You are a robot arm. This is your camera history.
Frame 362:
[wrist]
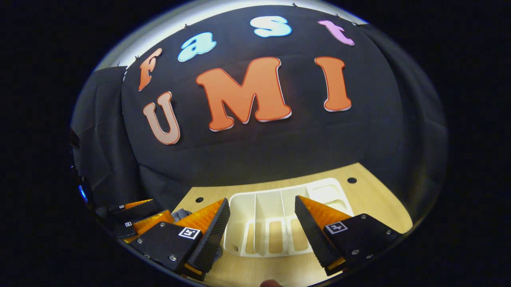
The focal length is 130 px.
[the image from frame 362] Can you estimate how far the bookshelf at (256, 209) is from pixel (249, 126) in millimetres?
371
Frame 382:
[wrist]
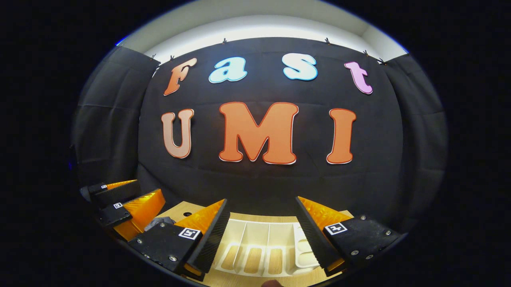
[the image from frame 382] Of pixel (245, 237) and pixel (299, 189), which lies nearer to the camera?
pixel (245, 237)
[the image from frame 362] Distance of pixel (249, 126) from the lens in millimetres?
528
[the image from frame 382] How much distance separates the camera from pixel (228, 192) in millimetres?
628
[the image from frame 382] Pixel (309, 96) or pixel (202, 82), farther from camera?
pixel (202, 82)
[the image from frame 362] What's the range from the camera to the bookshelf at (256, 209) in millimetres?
381
